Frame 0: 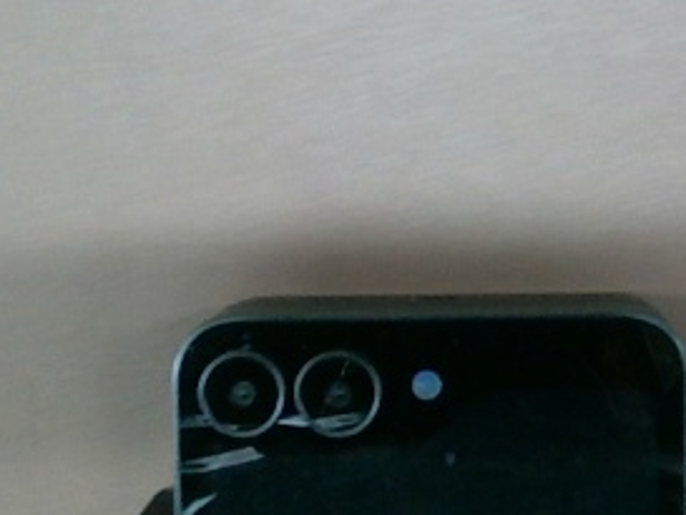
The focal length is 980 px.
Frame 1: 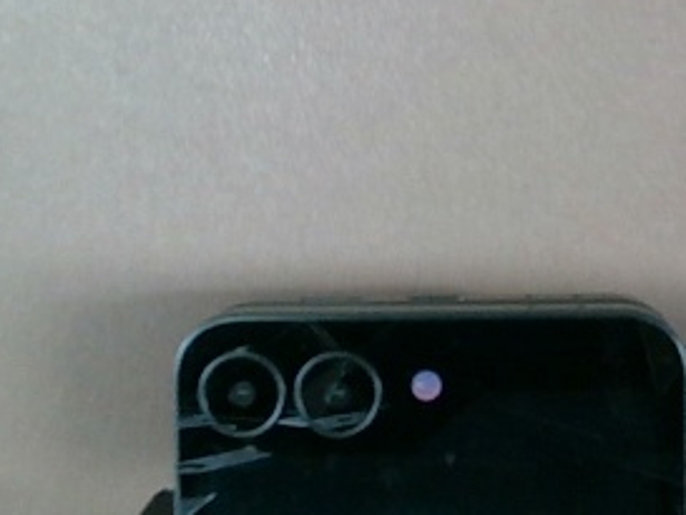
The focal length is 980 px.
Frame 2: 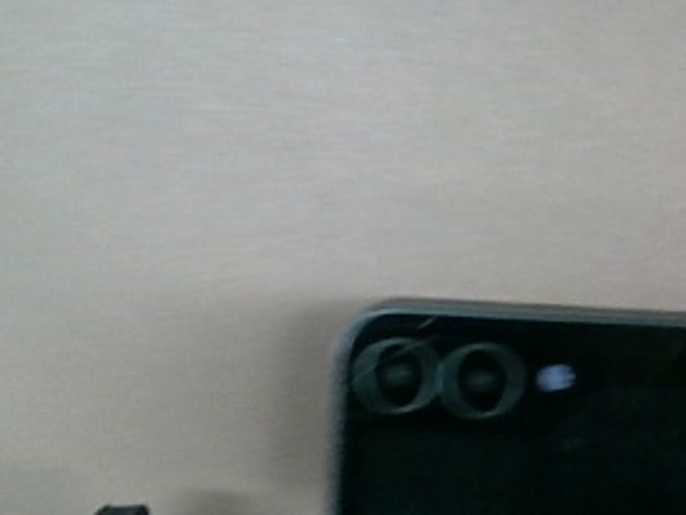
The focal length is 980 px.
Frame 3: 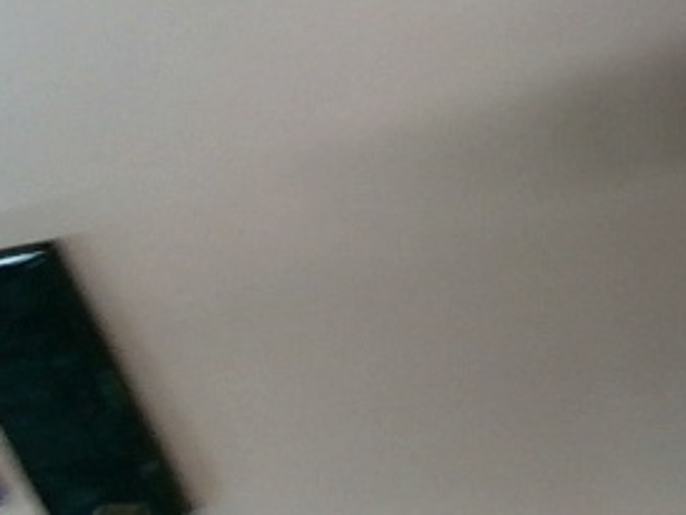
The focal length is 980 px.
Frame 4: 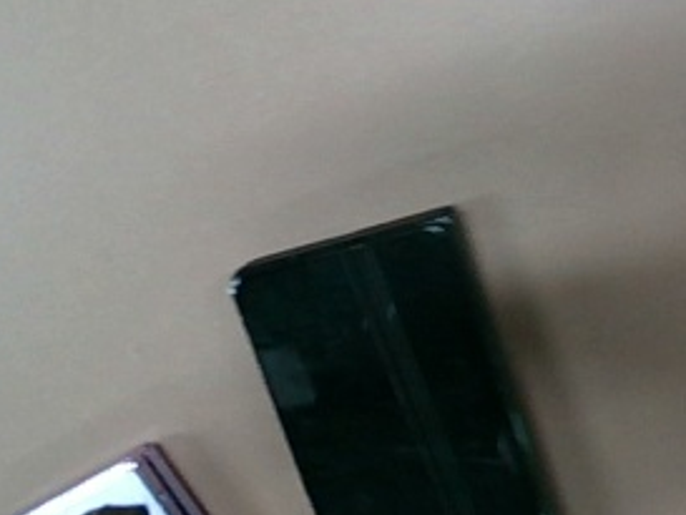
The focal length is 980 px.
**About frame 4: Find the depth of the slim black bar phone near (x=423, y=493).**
Around 0.297 meters.

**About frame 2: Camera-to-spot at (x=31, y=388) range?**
Estimated at 0.186 meters.

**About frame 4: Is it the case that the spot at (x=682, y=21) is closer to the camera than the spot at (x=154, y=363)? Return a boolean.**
True

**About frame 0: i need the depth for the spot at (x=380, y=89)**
It's roughly 0.147 meters from the lens.

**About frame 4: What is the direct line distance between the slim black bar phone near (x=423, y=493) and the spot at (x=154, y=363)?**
The distance is about 0.093 meters.

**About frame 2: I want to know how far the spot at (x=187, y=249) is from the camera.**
Approximately 0.180 meters.

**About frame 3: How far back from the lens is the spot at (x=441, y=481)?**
0.425 meters, roughly.

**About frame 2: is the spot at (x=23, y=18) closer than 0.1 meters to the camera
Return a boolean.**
False

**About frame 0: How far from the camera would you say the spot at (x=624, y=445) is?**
Around 0.128 meters.

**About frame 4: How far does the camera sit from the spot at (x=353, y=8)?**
Looks like 0.267 meters.

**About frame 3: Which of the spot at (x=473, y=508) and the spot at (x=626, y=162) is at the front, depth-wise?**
It's the spot at (x=626, y=162).

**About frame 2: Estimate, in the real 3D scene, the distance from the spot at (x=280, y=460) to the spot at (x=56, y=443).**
The distance is about 0.040 meters.

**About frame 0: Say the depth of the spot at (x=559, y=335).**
Somewhere near 0.128 meters.

